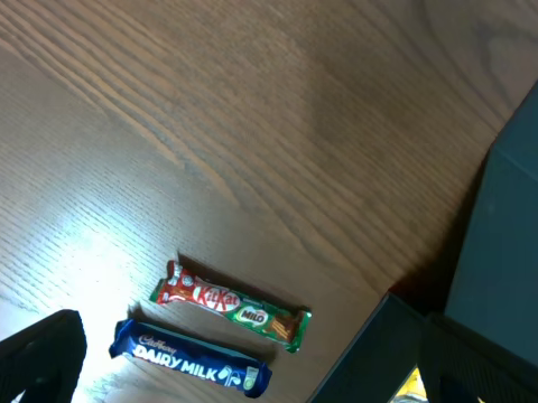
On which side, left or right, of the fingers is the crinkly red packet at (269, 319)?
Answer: right
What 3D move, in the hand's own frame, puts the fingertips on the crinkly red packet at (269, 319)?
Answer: right by 1.9 cm, down by 15.9 cm, forward by 16.8 cm
